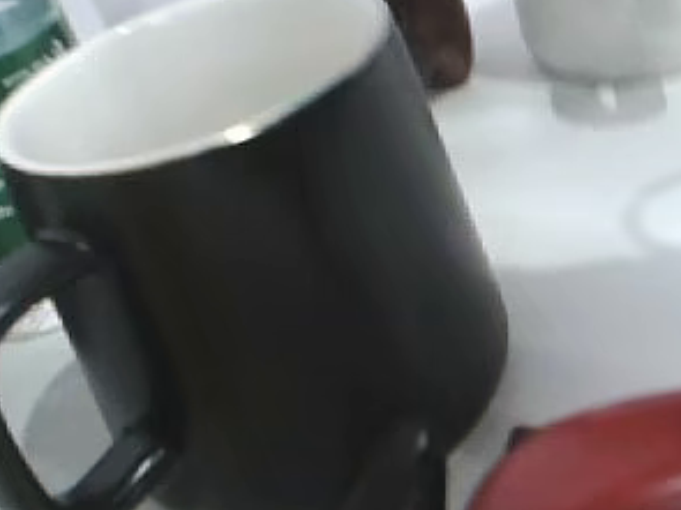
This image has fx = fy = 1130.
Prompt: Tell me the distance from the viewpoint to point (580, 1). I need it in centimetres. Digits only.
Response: 28.0

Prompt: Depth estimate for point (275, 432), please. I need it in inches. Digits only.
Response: 7.4

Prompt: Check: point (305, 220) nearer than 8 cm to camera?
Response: No

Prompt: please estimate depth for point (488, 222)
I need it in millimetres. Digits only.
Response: 258

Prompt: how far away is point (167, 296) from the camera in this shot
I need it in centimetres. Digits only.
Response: 17.7

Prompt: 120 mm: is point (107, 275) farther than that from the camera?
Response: Yes

